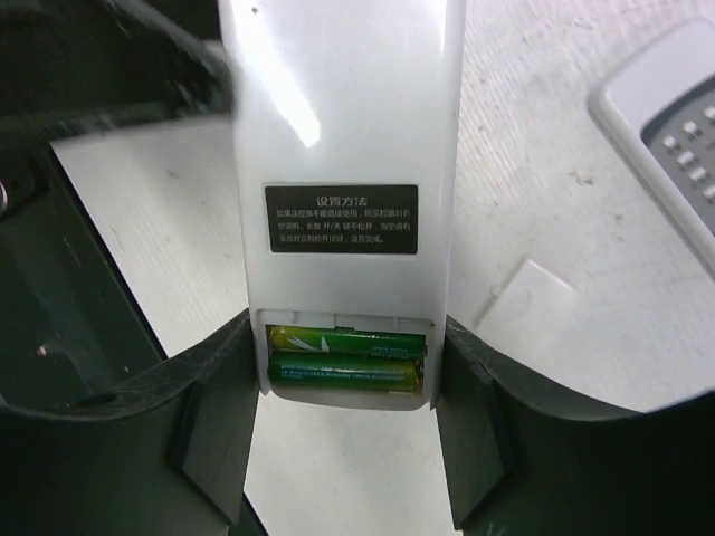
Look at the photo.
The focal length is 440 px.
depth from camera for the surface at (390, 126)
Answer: Maybe 0.099 m.
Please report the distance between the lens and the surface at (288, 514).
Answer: 0.286 m.
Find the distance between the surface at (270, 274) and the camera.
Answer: Somewhere near 0.116 m.
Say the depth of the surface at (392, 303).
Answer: Roughly 0.113 m.
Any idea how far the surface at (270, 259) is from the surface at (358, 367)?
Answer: Estimated: 0.037 m.
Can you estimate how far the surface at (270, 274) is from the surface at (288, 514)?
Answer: About 0.235 m.
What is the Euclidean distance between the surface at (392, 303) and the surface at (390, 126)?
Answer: 0.043 m or so.
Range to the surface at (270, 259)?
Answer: Its depth is about 0.115 m.
